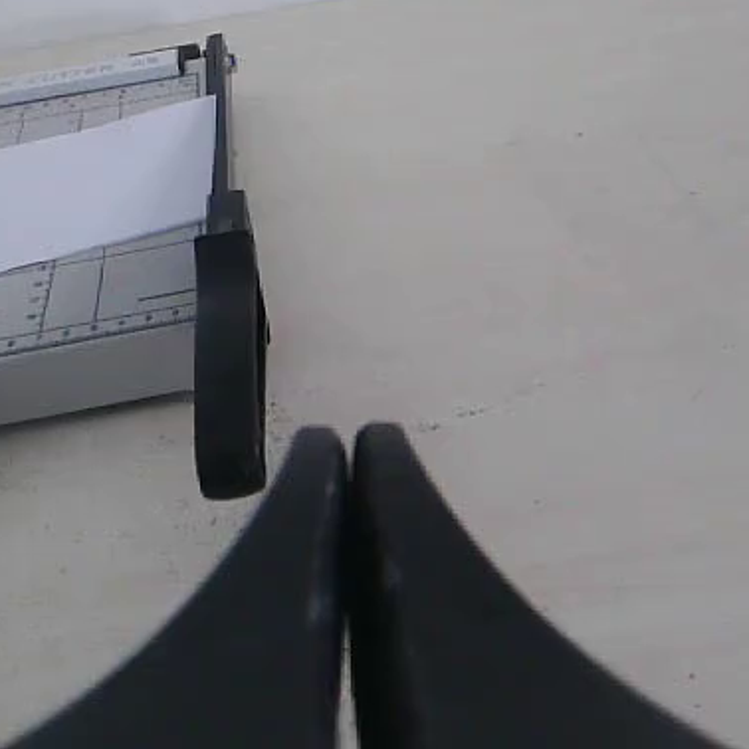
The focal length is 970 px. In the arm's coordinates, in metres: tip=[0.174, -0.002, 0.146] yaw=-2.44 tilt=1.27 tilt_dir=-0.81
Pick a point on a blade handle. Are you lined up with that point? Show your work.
Blade handle: pixel (228, 359)
Going straight down, the gripper lands: below the picture
Offset right in the picture ~ -0.049 m
Offset up in the picture ~ 0.124 m
Picture right, in the arm's axes = (cos(yaw), sin(yaw)) = (cos(-2.44), sin(-2.44)) = (-0.764, -0.645)
Picture up, in the arm's axes = (-sin(yaw), cos(yaw)) = (0.645, -0.764)
Move = offset right * picture right + offset up * picture up = -0.049 * (-0.764, -0.645) + 0.124 * (0.645, -0.764) = (0.117, -0.063) m
Goal = tip + move = (0.174, -0.002) + (0.117, -0.063) = (0.291, -0.065) m
Length of the move = sqrt(0.117**2 + (-0.063)**2) = 0.133 m
Lined up (within 0.02 m)? 0.133 >= 0.02, so no
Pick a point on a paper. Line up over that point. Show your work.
Paper: pixel (40, 195)
Going straight down, the gripper lands: below the picture
Offset right in the picture ~ -0.161 m
Offset up in the picture ~ 0.282 m
Picture right, in the arm's axes = (cos(yaw), sin(yaw)) = (cos(-2.44), sin(-2.44)) = (-0.764, -0.645)
Picture up, in the arm's axes = (-sin(yaw), cos(yaw)) = (0.645, -0.764)
Move = offset right * picture right + offset up * picture up = -0.161 * (-0.764, -0.645) + 0.282 * (0.645, -0.764) = (0.305, -0.112) m
Goal = tip + move = (0.174, -0.002) + (0.305, -0.112) = (0.479, -0.114) m
Length of the move = sqrt(0.305**2 + (-0.112)**2) = 0.325 m
Lined up before the move (within 0.02 m)? 0.325 >= 0.02, so no
